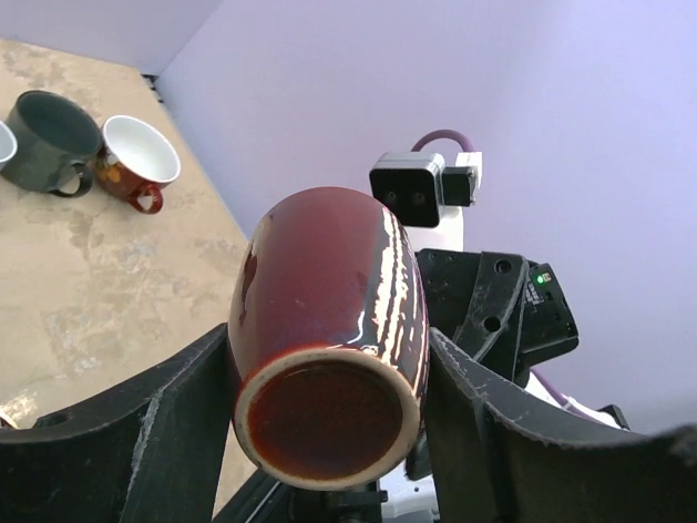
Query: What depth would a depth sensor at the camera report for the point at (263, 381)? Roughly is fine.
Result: 9 cm.
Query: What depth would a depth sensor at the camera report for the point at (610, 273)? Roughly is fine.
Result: 64 cm.
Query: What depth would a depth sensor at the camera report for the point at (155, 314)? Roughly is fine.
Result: 58 cm.
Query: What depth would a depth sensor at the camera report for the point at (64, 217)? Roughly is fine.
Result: 55 cm.
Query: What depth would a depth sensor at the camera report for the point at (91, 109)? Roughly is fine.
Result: 68 cm.
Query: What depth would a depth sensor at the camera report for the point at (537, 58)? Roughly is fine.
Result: 62 cm.
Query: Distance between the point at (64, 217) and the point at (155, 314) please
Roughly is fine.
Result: Best guess: 16 cm.
